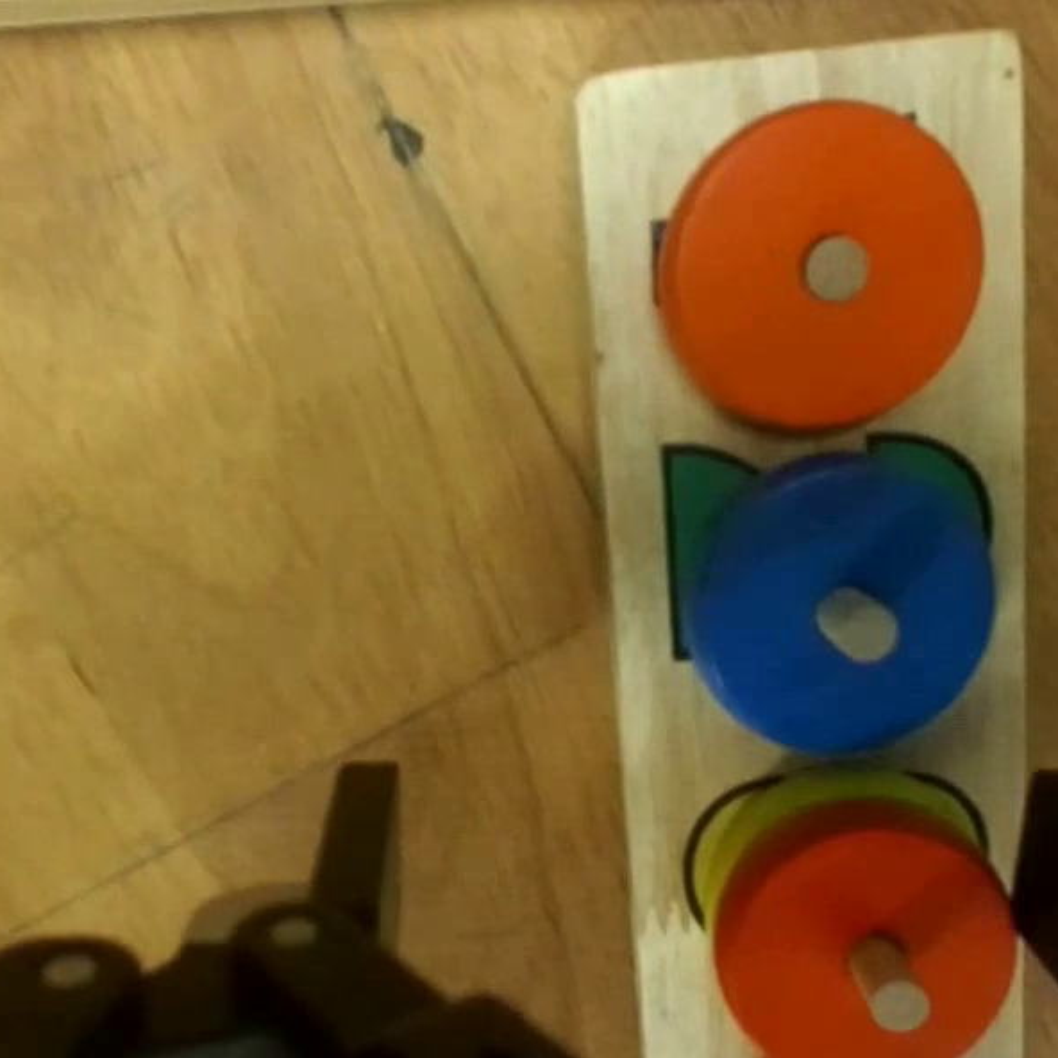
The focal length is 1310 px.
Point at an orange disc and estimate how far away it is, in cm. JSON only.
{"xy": [828, 172], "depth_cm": 14.8}
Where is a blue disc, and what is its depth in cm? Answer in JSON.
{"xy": [844, 524], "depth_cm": 15.7}
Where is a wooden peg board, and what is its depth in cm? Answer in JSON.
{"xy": [660, 113], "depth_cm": 15.7}
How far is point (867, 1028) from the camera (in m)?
0.163
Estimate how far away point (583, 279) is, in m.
0.173
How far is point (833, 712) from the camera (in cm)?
16.2
